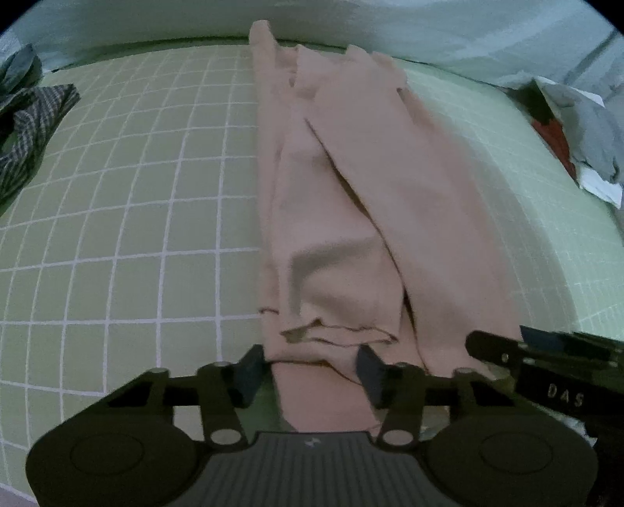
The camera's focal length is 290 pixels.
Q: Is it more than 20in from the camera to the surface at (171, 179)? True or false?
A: False.
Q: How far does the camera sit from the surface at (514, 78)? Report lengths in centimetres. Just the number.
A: 44.0
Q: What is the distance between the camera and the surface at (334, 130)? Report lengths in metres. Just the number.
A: 0.220
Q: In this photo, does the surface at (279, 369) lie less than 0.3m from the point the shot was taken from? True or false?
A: True.
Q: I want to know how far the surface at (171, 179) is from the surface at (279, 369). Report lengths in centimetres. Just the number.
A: 16.5
